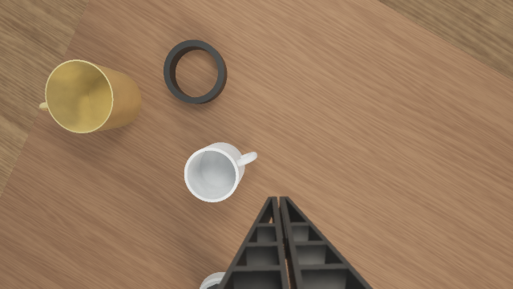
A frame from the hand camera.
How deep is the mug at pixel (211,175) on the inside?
Approx. 6.3 cm

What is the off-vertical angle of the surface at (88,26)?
Approx. 90°

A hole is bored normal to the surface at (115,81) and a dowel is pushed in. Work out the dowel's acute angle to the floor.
Approx. 2°

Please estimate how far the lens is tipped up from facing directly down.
Approx. 9°

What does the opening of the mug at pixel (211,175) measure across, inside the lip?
Approx. 7.1 cm

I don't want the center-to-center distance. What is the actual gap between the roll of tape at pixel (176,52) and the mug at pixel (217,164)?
Approx. 6.7 cm

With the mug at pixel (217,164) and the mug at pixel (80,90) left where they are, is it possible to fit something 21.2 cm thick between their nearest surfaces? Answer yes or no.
No

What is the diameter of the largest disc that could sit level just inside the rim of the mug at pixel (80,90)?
Approx. 9.6 cm

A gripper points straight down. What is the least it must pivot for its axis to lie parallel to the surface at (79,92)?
Approx. 3°

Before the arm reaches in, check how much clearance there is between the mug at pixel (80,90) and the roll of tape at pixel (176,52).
Approx. 5.4 cm

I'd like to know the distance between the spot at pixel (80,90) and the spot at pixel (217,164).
Approx. 24.9 cm

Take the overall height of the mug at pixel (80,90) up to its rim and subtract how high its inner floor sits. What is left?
Approx. 7.9 cm

